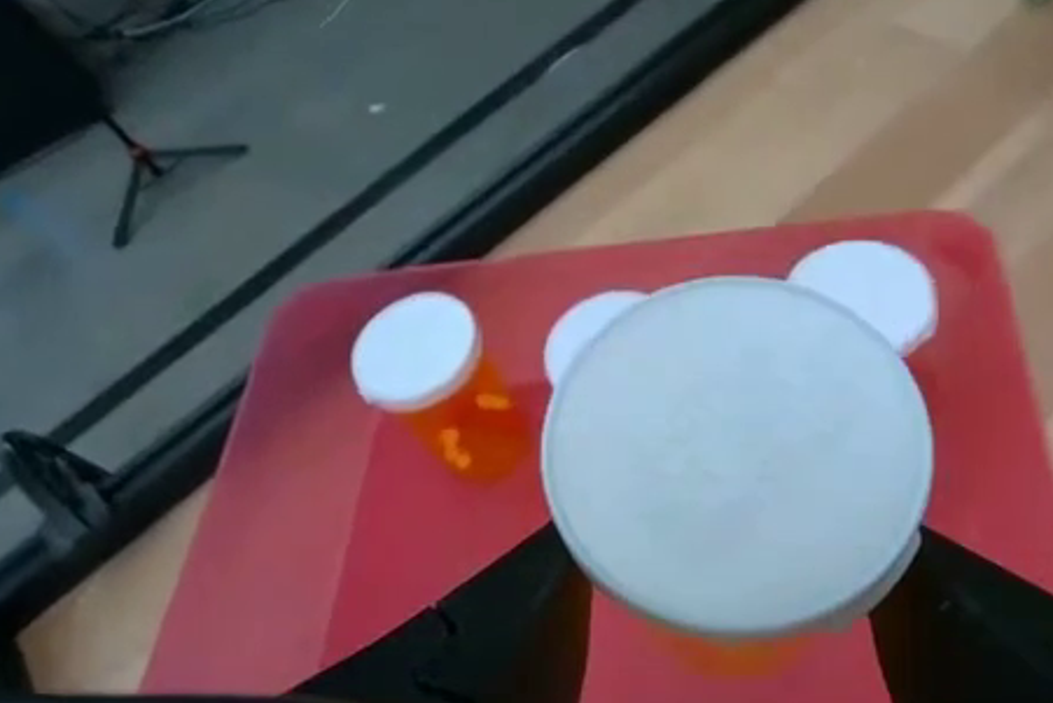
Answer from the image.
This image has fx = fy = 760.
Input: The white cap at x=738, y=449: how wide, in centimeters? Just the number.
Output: 4.1
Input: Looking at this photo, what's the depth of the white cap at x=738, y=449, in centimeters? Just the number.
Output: 8.0
